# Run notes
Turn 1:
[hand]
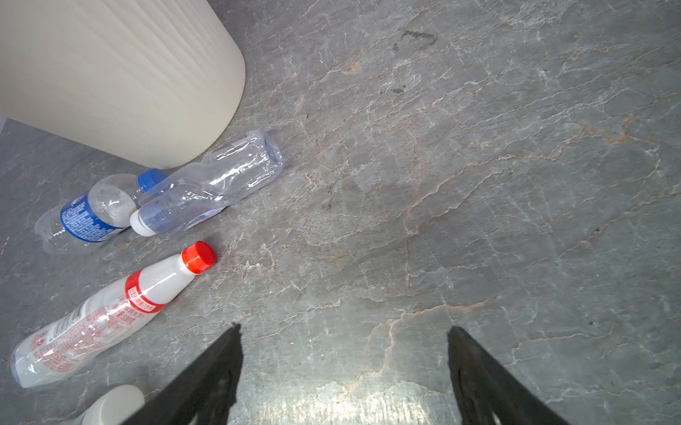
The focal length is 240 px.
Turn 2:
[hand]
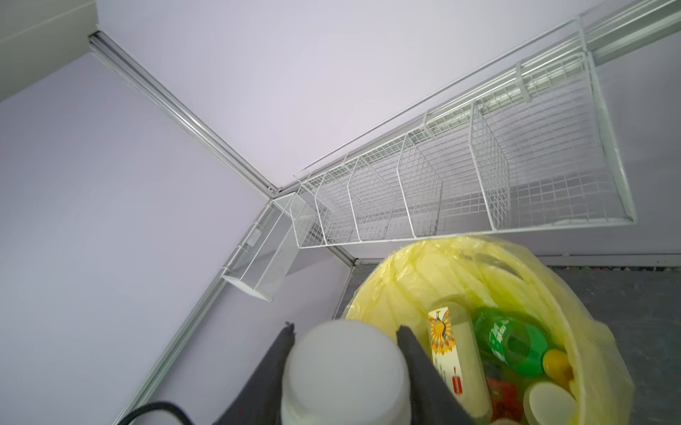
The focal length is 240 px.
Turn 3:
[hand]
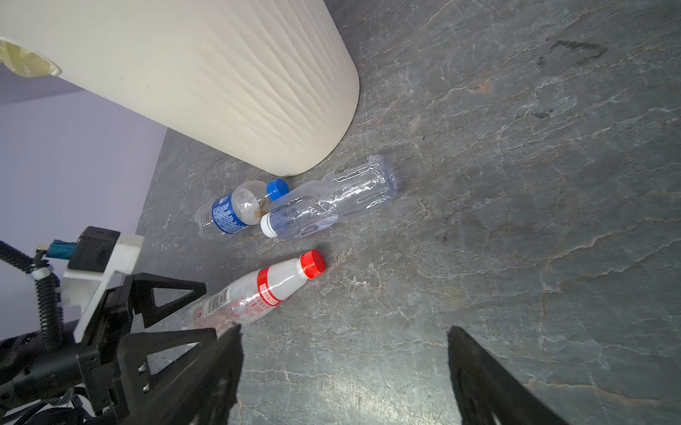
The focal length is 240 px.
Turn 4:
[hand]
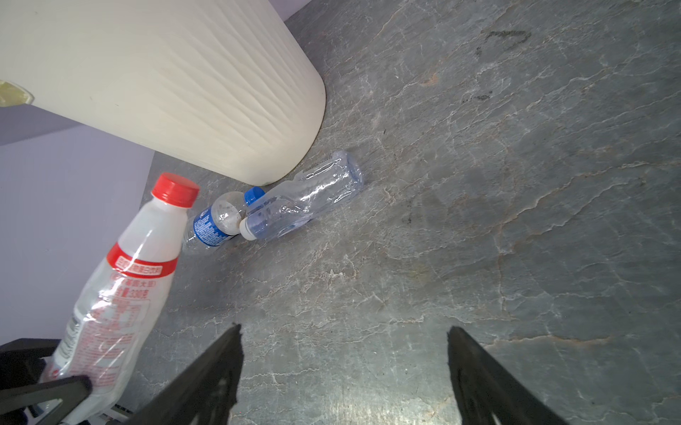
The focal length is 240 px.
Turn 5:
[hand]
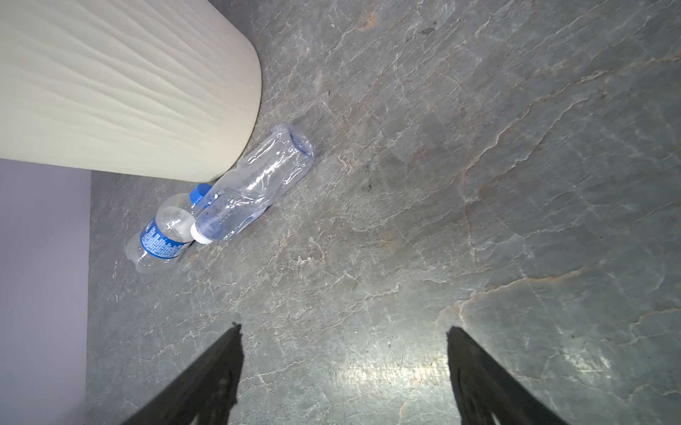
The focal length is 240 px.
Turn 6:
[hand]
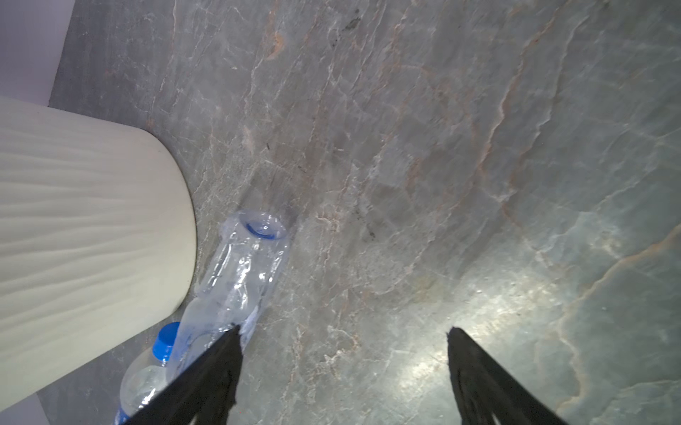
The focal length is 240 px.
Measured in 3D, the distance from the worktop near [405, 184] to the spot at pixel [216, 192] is 183 mm.
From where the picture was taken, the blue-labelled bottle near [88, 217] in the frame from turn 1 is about 280 mm away.
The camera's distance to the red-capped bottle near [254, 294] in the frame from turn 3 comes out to 286 mm.
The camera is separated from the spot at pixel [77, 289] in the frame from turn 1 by 329 mm.
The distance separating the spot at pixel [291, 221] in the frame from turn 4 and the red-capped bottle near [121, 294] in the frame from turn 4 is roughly 160 mm.
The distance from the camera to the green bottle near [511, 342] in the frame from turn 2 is 318 mm.
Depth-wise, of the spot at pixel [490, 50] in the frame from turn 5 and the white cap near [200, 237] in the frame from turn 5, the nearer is the spot at pixel [490, 50] in the frame from turn 5.
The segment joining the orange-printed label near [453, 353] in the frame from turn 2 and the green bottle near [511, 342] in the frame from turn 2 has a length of 76 mm.
